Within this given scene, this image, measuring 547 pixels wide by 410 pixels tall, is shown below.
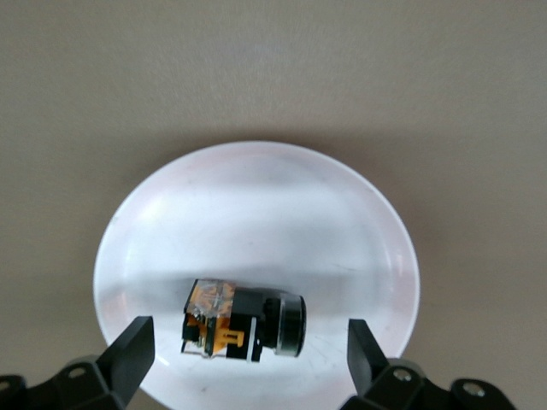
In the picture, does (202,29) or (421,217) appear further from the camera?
(421,217)

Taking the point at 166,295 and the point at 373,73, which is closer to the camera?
the point at 373,73

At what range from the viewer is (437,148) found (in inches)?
7.31

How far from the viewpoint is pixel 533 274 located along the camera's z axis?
0.206 meters

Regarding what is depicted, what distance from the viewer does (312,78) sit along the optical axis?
176mm

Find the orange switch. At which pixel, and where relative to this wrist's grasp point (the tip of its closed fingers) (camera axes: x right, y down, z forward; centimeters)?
(244, 325), offset (-0.6, 0.3, 1.0)

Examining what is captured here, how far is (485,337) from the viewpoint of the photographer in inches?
8.55

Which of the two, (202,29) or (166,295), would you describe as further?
(166,295)

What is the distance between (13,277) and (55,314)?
3.4 cm

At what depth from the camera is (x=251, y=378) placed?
22.3 cm

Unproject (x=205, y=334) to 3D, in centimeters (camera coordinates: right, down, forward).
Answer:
(-3.7, 6.8, 17.5)

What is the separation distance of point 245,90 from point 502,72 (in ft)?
0.452

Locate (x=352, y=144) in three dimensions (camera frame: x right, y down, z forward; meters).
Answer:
(0.043, -0.035, 0.185)

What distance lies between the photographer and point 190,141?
18.4cm

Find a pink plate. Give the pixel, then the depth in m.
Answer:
(256, 205), 0.191 m

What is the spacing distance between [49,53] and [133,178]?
0.076 m

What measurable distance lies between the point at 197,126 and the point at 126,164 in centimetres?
4.7

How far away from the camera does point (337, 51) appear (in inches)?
6.78

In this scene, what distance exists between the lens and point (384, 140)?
185mm
